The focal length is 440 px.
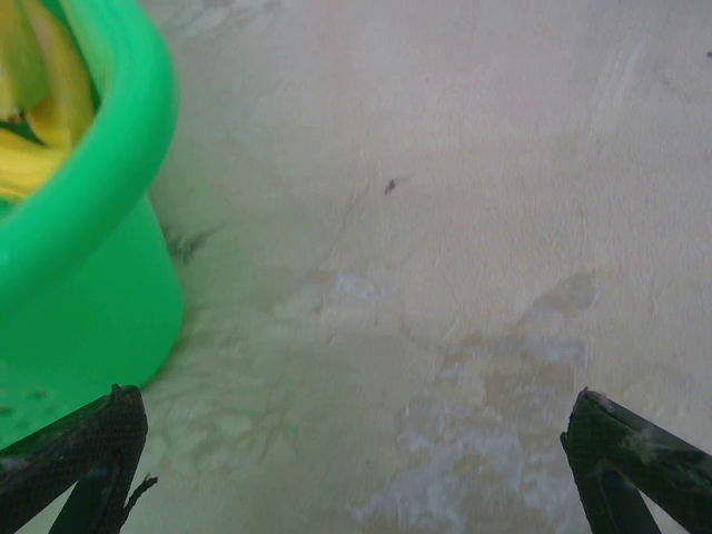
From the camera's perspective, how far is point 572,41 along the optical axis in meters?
0.26

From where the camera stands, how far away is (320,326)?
0.16 m

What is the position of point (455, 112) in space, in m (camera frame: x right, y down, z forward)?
(0.053, -0.079, 0.227)

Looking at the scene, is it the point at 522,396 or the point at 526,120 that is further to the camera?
the point at 526,120

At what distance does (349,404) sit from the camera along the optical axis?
14.4 cm

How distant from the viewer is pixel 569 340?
14.8 cm

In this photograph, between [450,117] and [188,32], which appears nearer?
[450,117]

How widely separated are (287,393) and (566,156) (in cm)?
16.1

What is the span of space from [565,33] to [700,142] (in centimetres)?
11.1

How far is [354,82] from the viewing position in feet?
0.83

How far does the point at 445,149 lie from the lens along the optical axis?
0.692 ft

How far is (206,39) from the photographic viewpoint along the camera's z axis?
0.30m

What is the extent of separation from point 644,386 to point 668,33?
0.726 feet

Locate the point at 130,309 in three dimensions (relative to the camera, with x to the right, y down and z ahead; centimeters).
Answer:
(-6.4, 1.3, 12.6)

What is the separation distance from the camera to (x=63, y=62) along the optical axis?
0.723ft

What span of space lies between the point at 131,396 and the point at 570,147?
20.3 centimetres

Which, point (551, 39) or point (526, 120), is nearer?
point (526, 120)
